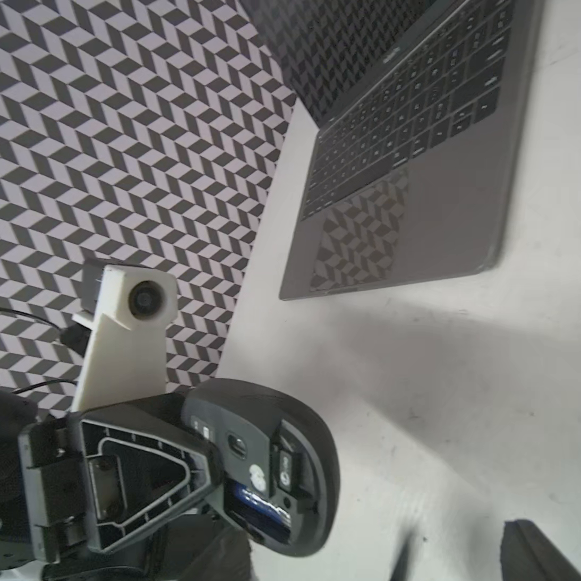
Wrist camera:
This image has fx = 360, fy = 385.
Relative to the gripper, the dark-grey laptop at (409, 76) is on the right.
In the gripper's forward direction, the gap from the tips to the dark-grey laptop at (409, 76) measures 265 millimetres.
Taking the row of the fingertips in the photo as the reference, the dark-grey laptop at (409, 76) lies above it.
